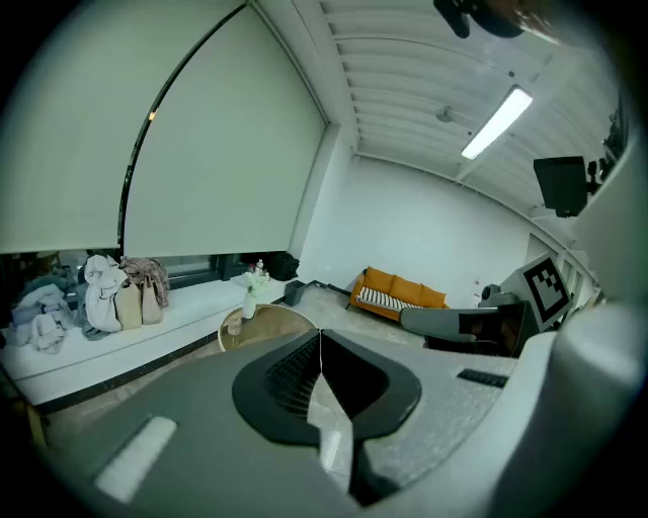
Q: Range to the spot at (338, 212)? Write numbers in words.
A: Two hundred ninety-three centimetres.
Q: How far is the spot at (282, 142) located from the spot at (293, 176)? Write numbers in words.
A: Forty-two centimetres.
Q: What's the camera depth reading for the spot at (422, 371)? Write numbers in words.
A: Six centimetres.
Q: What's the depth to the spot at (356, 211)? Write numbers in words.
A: Two hundred eighty-three centimetres.
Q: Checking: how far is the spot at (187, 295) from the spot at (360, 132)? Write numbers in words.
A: Three hundred twenty-nine centimetres.
